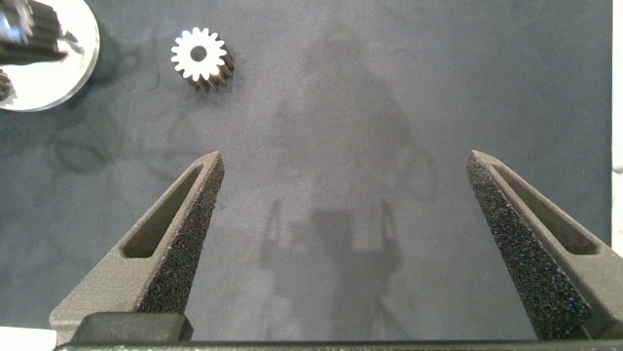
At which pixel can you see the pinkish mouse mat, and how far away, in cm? no pinkish mouse mat in view
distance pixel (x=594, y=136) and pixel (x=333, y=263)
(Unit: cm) 28.8
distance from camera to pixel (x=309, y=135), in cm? 30.9
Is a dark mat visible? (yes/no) yes
